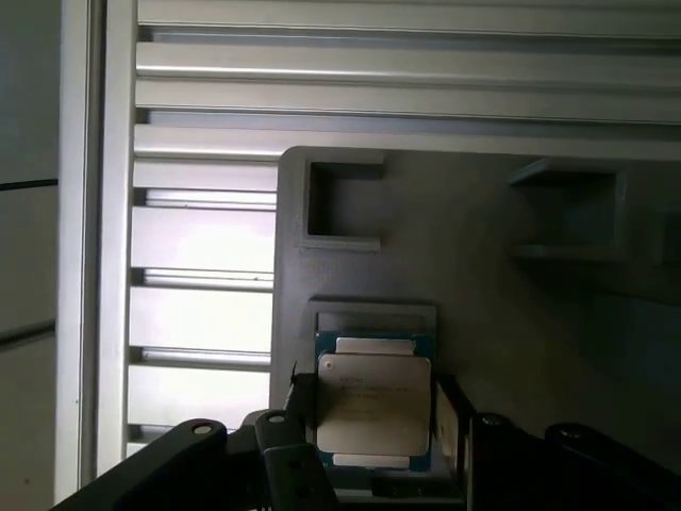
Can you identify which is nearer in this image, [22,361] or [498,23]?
[498,23]

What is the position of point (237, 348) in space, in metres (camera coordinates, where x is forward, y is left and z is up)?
(0.209, 0.051, -0.044)

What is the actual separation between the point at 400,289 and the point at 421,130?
77 millimetres

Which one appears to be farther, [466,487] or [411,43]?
[411,43]

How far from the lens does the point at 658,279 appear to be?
19.5 centimetres

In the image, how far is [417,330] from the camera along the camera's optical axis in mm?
187

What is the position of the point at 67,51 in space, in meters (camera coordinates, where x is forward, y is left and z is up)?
(0.204, 0.134, 0.102)

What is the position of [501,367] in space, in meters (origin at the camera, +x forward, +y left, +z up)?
(0.199, -0.076, -0.051)

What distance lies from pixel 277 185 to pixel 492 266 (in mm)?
109

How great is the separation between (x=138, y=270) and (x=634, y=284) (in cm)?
24.0

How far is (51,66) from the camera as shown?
1047mm

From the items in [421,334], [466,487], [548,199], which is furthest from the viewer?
[548,199]

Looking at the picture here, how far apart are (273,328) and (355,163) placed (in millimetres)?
87

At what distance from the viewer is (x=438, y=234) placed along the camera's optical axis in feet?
0.646

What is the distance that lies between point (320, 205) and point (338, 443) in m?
0.099

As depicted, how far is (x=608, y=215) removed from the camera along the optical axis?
161 mm

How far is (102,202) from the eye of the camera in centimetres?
20.7

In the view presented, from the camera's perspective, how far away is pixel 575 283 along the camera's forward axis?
19.6cm

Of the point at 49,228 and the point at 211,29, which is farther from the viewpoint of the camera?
the point at 49,228

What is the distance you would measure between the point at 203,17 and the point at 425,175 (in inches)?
5.21

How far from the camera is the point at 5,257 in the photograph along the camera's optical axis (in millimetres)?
1066

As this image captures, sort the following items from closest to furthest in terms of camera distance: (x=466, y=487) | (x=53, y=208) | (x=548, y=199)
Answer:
1. (x=466, y=487)
2. (x=548, y=199)
3. (x=53, y=208)

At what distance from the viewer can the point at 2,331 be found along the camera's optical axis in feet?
3.520
